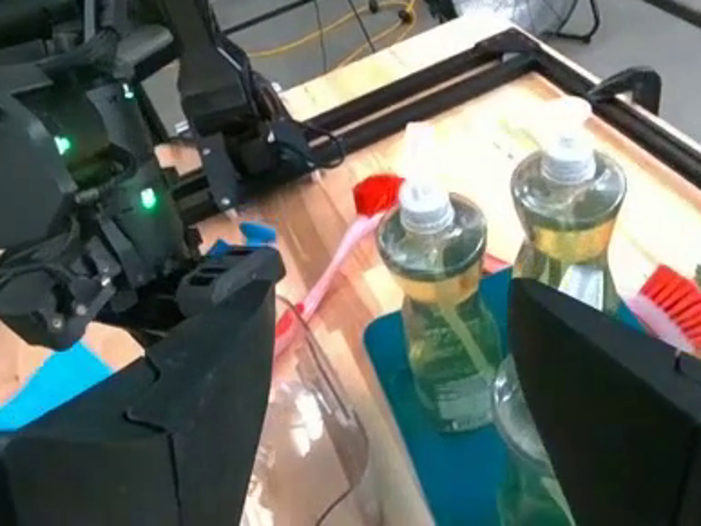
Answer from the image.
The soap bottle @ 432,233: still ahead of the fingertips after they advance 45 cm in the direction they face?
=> no
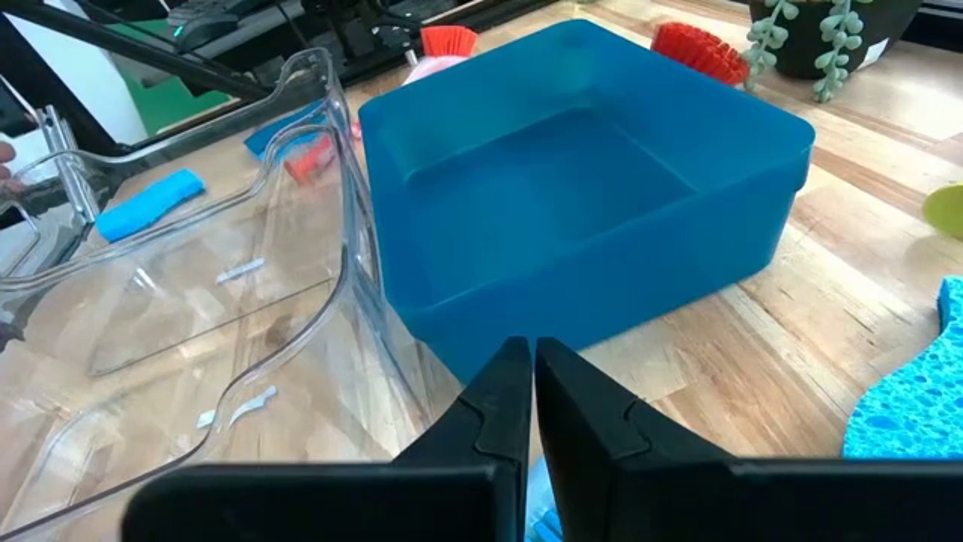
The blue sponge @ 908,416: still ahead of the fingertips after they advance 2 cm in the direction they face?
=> yes
